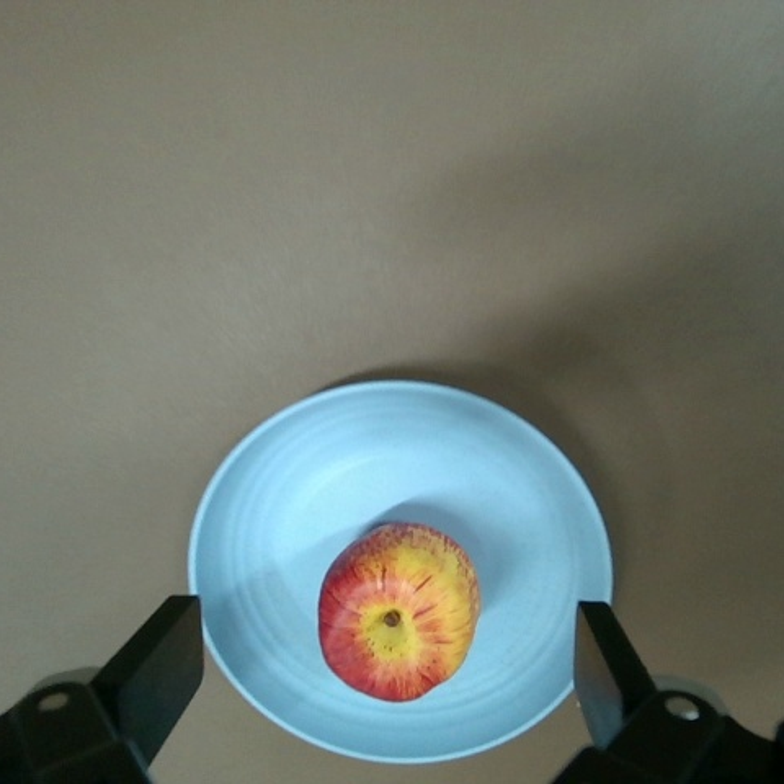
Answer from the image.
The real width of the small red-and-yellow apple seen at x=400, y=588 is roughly 0.067m.
